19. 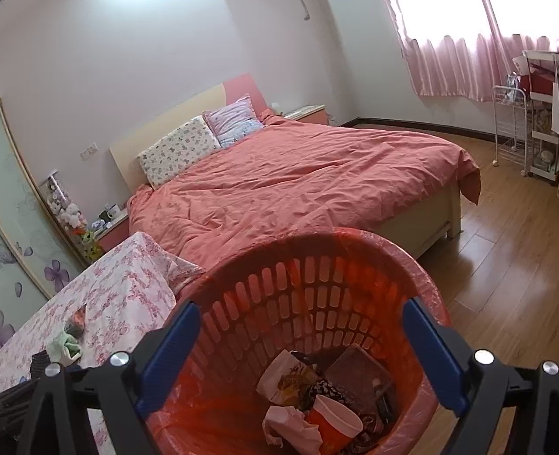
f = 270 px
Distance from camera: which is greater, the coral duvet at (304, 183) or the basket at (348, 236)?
coral duvet
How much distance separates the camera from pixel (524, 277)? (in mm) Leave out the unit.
740
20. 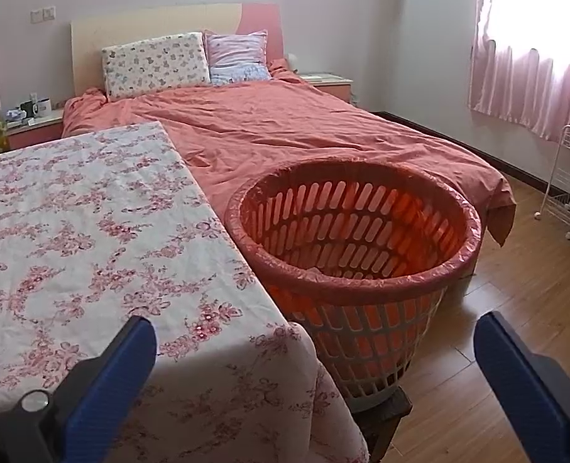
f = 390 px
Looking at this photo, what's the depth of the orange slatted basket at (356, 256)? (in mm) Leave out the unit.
588
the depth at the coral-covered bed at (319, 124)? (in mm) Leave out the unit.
1600
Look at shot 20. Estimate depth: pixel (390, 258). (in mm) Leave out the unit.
560
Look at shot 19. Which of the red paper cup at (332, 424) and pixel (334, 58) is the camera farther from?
pixel (334, 58)
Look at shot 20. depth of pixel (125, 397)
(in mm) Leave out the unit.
92
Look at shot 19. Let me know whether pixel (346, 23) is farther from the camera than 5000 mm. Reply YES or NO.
NO
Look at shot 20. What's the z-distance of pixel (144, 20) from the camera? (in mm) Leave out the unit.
2163
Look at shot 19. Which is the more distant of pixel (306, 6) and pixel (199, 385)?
pixel (306, 6)
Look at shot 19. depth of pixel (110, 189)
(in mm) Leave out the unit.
2190
